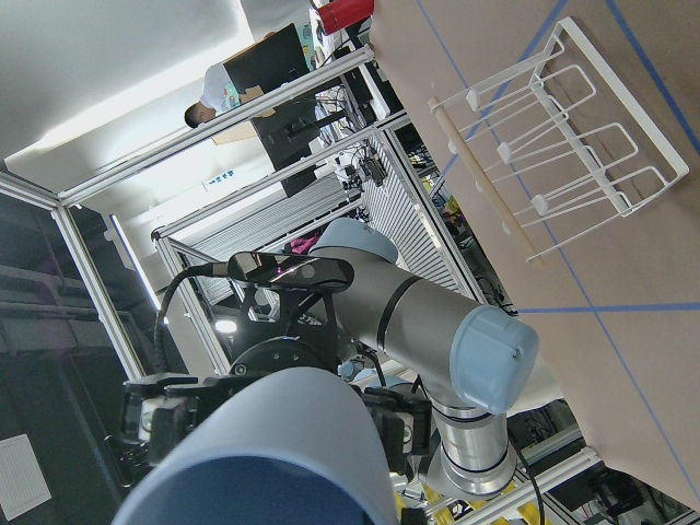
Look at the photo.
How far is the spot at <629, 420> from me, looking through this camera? 98.0cm
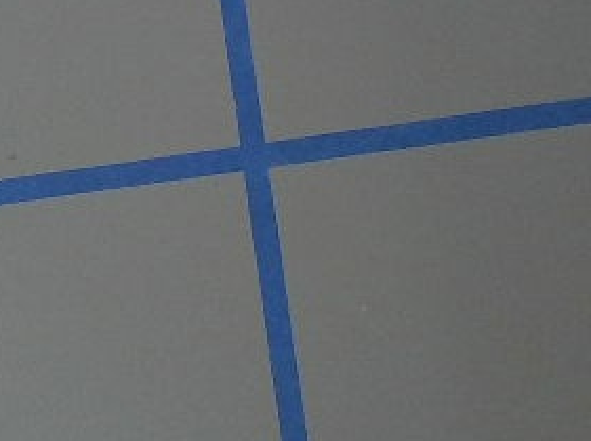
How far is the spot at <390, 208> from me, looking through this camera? 38.8cm
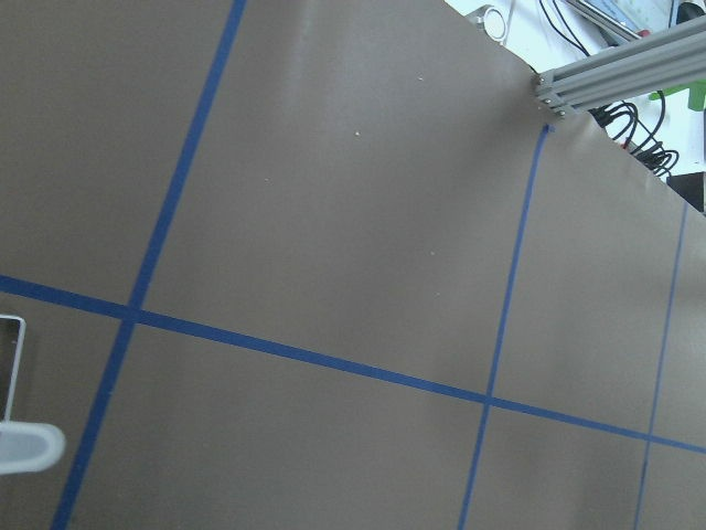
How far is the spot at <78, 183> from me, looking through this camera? 35.3cm
